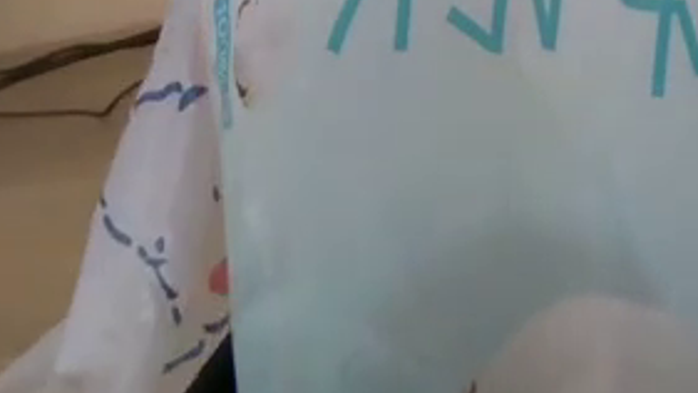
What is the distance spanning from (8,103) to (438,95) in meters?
0.539

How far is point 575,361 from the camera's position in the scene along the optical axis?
0.235 ft

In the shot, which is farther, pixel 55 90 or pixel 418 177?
pixel 55 90

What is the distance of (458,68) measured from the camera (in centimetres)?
7.4

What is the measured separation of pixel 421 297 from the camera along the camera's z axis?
7.5cm

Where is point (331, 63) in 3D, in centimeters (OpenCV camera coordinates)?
(-0.1, -1.2, 7.7)

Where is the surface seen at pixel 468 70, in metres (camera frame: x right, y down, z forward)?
(0.011, -0.011, 0.074)

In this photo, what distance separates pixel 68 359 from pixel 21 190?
31.6cm

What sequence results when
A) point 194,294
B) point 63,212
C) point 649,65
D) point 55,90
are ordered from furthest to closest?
1. point 55,90
2. point 63,212
3. point 194,294
4. point 649,65

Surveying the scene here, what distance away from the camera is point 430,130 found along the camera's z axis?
0.245ft

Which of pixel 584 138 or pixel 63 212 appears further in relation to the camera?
pixel 63 212

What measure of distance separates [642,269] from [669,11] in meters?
0.023

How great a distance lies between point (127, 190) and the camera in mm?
181

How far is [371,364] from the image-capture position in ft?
0.252

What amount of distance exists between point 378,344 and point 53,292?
1.153ft

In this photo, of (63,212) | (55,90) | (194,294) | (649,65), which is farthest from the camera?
(55,90)

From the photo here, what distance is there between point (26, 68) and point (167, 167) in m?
0.458

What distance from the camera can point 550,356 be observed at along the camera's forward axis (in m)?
0.072

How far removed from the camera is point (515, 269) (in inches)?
2.88

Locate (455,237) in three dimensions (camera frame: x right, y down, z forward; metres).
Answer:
(0.010, 0.004, 0.074)

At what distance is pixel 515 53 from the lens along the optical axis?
0.240ft

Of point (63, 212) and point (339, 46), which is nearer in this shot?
point (339, 46)

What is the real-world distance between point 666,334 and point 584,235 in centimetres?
1.2
